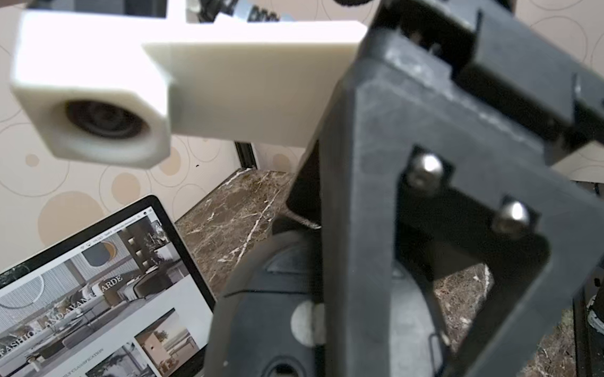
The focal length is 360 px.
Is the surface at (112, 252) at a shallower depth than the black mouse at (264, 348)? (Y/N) N
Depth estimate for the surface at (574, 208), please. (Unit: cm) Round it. About 7 cm
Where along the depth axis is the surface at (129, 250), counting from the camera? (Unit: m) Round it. About 0.40 m
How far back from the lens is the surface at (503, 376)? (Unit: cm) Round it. About 6 cm
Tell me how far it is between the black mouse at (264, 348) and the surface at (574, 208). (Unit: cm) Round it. About 7 cm
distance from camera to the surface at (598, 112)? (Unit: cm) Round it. About 8 cm
